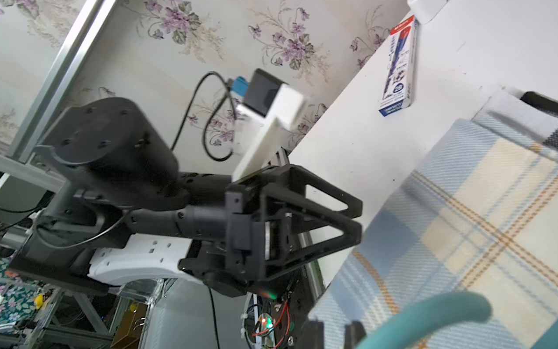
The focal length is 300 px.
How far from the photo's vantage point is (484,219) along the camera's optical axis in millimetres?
213

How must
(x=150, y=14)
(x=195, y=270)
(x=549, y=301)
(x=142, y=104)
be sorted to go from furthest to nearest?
(x=142, y=104) > (x=150, y=14) > (x=195, y=270) > (x=549, y=301)

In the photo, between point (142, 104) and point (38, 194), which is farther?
point (38, 194)

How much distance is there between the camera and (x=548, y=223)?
178 millimetres

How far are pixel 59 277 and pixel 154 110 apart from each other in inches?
13.13

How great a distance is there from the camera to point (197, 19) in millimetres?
548

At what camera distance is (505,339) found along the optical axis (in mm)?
174

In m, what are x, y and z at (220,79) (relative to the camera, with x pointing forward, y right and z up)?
(0.602, -0.108, 0.174)

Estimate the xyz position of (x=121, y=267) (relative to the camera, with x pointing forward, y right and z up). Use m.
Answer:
(0.351, -0.163, -0.092)

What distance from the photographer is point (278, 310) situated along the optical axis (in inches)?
16.08

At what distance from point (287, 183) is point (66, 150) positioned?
0.534 ft

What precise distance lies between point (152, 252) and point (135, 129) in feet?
0.57

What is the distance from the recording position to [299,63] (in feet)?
1.96

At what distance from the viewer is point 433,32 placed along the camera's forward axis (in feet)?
1.39

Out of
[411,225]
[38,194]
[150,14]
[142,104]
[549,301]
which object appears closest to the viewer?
[549,301]

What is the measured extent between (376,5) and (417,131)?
321 millimetres

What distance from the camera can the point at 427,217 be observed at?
10.00 inches

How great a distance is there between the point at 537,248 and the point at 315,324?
18.7cm

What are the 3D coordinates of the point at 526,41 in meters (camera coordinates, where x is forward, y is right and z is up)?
(0.285, 0.276, 0.138)

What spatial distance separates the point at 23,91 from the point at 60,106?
0.06 meters

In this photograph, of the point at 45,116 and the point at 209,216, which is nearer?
the point at 209,216

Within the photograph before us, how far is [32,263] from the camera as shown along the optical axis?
340 mm

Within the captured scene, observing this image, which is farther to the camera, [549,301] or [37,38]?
[37,38]
